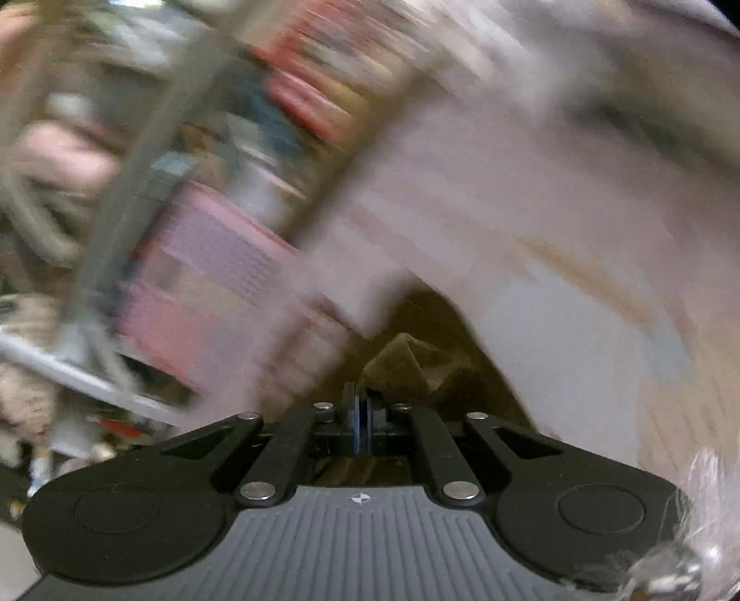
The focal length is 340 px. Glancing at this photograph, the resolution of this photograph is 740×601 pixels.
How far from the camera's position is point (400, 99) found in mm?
466

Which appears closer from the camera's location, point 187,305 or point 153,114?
point 153,114

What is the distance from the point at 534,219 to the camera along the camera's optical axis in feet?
0.805

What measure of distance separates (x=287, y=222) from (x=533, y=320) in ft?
1.361

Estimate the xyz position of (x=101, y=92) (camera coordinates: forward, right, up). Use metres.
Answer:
(0.313, -0.362, 0.306)

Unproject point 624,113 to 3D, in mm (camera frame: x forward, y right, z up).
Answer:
(192, 227, 166)

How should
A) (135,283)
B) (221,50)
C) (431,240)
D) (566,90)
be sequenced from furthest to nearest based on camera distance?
(135,283), (221,50), (431,240), (566,90)

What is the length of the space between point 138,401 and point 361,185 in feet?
1.957

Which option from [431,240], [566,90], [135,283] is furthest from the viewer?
[135,283]

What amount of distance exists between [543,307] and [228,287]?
0.461 meters

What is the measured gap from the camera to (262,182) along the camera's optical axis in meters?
0.514

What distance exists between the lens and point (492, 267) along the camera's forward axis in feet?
0.855

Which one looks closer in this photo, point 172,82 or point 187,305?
point 172,82

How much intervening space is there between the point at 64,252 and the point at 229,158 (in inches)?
12.31

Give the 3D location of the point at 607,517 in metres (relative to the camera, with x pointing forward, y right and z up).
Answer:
(0.040, 0.044, -0.036)

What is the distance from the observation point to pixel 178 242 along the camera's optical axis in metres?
0.508

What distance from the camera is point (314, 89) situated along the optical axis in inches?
20.20

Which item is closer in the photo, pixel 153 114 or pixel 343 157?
pixel 153 114

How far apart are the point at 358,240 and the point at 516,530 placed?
0.402 metres

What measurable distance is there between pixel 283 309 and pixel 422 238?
0.806ft

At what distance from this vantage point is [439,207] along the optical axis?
1.111 ft

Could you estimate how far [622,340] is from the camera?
0.531ft

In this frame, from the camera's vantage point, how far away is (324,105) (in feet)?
1.717
